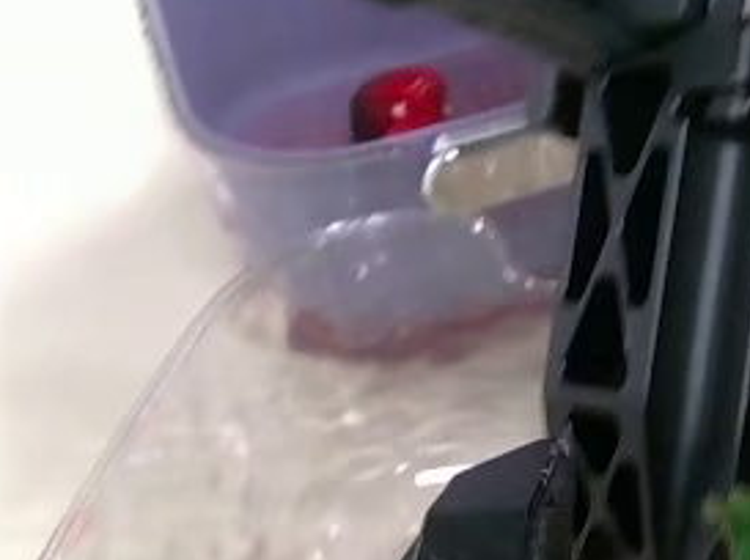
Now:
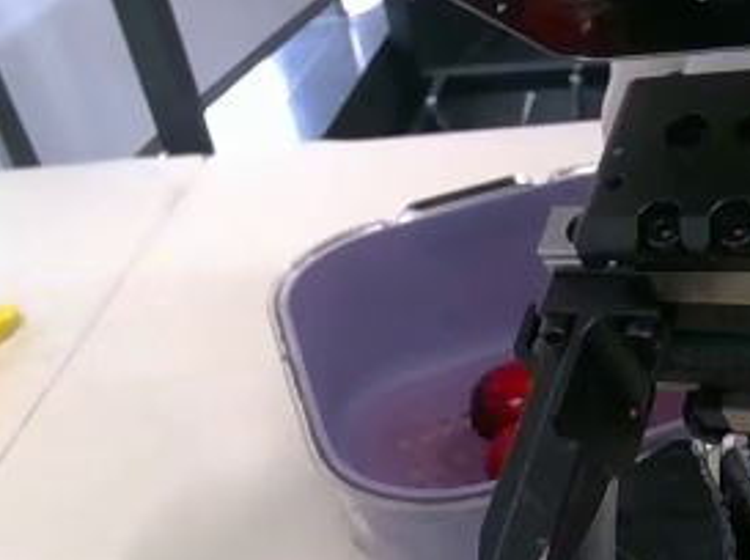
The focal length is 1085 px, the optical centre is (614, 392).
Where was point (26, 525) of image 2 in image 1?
out of view
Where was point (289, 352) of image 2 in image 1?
[152, 27]
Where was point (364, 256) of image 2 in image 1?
out of view
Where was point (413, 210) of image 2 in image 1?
out of view
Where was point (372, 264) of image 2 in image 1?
out of view
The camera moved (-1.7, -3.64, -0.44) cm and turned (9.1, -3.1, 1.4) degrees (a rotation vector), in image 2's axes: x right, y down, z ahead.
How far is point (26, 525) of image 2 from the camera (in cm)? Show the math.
Match in image 1: out of view, so can't triangulate
Depth ≈ 37.5 cm
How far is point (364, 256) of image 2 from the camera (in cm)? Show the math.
Match in image 1: out of view, so can't triangulate
Depth ≈ 36.1 cm
